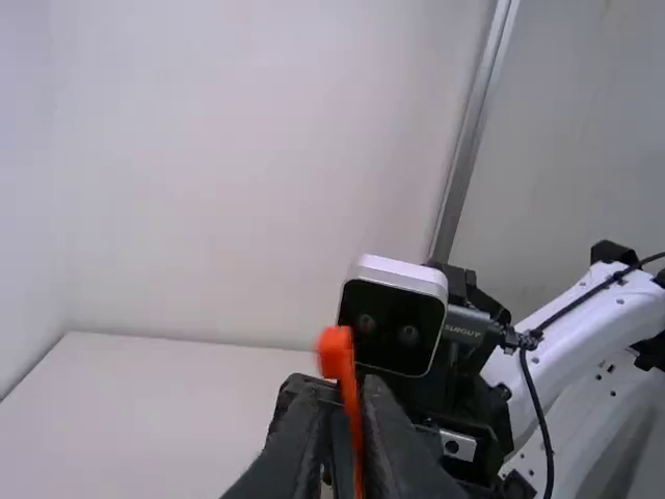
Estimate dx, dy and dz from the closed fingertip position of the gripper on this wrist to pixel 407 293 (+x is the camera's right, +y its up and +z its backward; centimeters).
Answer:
(2.6, 1.9, -6.6)

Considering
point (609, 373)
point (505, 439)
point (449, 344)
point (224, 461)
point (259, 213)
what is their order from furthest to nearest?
point (259, 213)
point (224, 461)
point (609, 373)
point (505, 439)
point (449, 344)

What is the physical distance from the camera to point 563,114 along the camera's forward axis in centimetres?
84.8

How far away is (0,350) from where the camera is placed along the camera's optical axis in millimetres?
692

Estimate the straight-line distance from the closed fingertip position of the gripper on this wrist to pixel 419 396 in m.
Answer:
0.107

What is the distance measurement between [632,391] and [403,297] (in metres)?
0.369

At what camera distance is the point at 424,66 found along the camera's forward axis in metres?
0.798

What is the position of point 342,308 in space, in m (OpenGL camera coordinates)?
(0.000, -0.023, -0.171)

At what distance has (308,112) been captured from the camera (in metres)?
0.803

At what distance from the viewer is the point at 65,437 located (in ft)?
2.072

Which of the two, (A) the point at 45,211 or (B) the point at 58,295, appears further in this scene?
(B) the point at 58,295

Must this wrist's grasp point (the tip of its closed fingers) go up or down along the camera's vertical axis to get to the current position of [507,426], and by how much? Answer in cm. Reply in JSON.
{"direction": "down", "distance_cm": 9.4}

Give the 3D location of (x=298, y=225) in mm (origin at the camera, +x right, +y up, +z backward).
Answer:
(-93, 61, -879)

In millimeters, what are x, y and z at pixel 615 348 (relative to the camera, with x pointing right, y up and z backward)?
(242, -84, -355)

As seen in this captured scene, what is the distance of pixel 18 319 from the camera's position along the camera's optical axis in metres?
0.733

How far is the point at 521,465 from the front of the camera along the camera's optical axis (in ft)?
1.396

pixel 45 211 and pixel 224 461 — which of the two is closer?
pixel 224 461

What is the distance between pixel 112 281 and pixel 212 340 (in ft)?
0.833

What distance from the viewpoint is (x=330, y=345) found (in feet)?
0.257

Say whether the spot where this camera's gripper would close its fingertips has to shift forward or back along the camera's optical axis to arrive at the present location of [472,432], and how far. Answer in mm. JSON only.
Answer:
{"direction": "forward", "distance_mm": 92}

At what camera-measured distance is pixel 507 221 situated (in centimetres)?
91.7

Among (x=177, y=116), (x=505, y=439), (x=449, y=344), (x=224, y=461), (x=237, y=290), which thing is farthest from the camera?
(x=237, y=290)

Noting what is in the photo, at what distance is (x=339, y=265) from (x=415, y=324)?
2.485ft

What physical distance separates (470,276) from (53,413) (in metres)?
0.765

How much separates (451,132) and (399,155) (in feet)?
0.390

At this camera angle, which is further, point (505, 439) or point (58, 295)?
point (58, 295)

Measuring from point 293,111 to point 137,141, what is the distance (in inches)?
12.14
